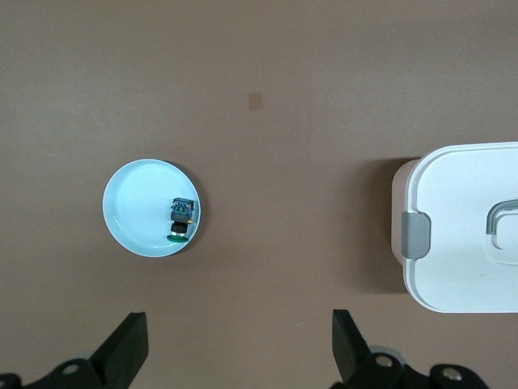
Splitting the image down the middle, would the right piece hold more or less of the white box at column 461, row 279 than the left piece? More
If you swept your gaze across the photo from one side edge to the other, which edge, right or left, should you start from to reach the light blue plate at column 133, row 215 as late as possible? Right
